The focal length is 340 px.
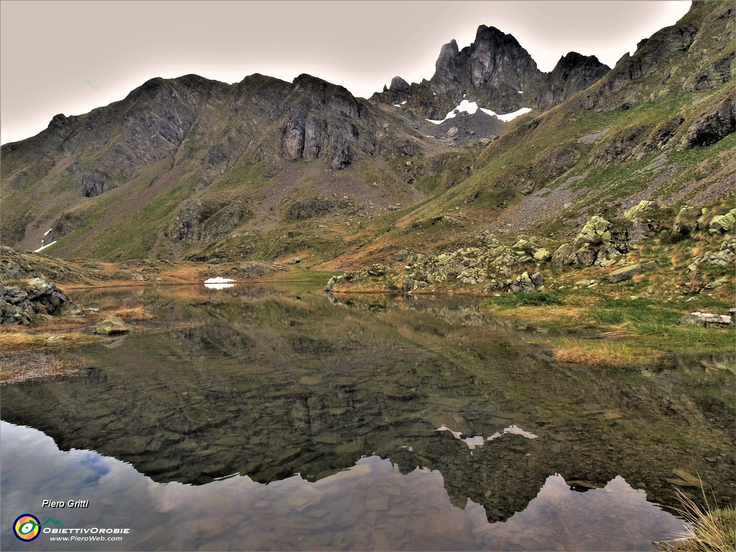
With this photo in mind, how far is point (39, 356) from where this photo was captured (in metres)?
21.5

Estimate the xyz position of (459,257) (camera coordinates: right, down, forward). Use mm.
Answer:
(18267, -3612, 68438)

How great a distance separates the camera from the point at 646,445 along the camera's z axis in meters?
9.64

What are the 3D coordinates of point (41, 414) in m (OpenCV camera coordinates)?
(-12.42, 5.24, 13.06)

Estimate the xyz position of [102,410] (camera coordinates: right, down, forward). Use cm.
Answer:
(-1017, 516, 1316)

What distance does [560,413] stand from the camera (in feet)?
39.4

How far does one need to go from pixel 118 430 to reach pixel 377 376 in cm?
1047

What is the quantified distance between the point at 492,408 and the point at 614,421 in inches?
148

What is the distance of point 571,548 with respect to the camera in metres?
6.29

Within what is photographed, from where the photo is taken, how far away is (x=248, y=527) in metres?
7.03

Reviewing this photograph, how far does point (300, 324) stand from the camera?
34812 millimetres

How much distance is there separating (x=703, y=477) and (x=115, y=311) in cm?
5336

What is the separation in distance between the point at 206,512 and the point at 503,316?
103 feet

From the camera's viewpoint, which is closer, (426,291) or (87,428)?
(87,428)

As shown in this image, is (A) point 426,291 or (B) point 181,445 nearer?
(B) point 181,445

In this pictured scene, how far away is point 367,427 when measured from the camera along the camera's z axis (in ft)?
38.1

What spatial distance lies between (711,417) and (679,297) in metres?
20.2

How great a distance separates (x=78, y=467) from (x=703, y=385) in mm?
21900

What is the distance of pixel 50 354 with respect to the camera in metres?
22.2

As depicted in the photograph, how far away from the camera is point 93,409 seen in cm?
1331

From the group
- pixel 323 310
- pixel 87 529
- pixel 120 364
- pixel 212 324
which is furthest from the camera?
pixel 323 310

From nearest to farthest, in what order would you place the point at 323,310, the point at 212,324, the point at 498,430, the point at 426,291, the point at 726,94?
1. the point at 498,430
2. the point at 212,324
3. the point at 323,310
4. the point at 426,291
5. the point at 726,94

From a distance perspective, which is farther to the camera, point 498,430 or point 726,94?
point 726,94
